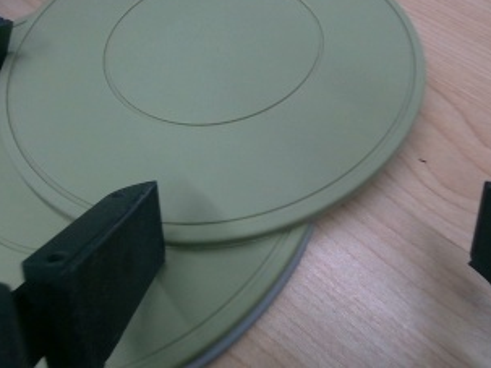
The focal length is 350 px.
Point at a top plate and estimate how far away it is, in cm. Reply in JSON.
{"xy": [229, 88], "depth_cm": 11.5}
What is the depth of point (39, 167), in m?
0.099
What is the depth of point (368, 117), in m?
0.121
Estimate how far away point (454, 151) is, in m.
0.128
